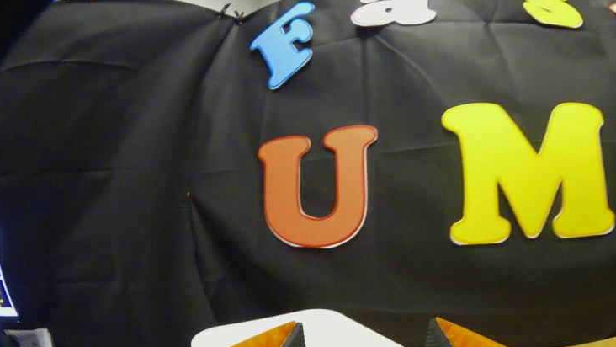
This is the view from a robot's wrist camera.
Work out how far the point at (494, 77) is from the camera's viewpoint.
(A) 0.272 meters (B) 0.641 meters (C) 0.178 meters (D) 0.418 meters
(D) 0.418 meters
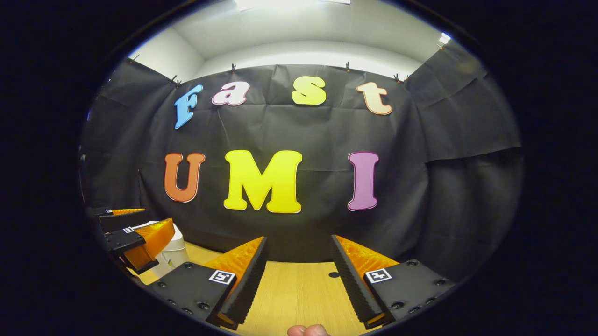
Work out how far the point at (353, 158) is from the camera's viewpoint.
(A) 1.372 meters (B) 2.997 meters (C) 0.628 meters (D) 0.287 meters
(C) 0.628 meters
